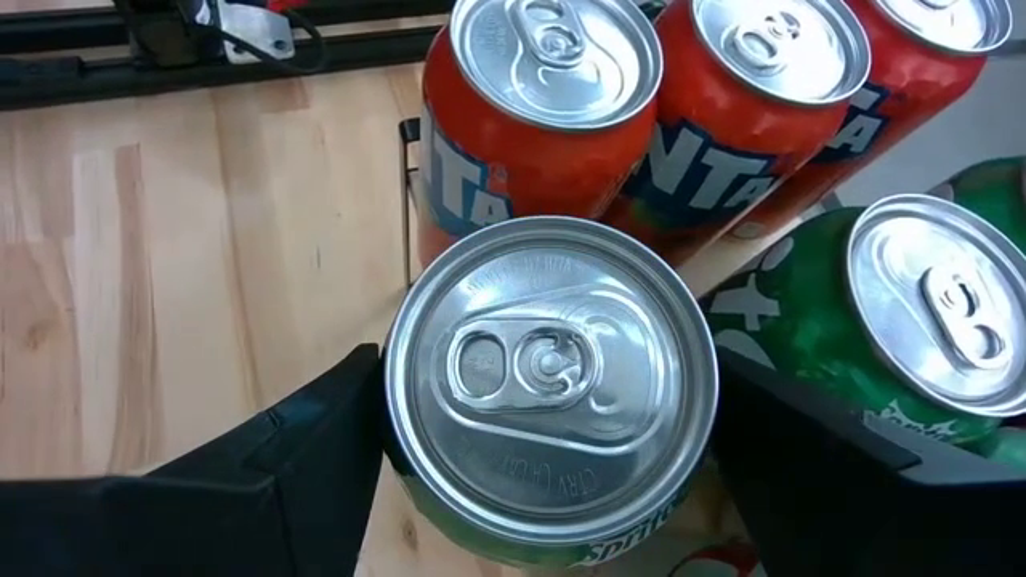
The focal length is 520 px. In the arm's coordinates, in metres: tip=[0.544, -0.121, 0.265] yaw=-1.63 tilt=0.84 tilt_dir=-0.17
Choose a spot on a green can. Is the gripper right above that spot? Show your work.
Green can: pixel (552, 385)
Where the gripper would land: (559, 372)
Offset right in the image ≈ -0.006 m
Offset up in the image ≈ -0.008 m
Image right, in the arm's axes = (cos(yaw), sin(yaw)) = (cos(-1.63), sin(-1.63)) = (-0.059, -0.998)
Image up, in the arm's axes = (-sin(yaw), cos(yaw)) = (0.998, -0.059)
Move = offset right × image right + offset up × image up = -0.006 × (-0.059, -0.998) + (-0.008) × (0.998, -0.059) = (-0.008, 0.006) m
New position = tip + move = (0.544, -0.121) + (-0.008, 0.006) = (0.536, -0.115) m
Length of the move = √((-0.008)² + 0.006²) = 0.010 m
Lined up (within 0.02 m)? 0.010 < 0.02, so yes
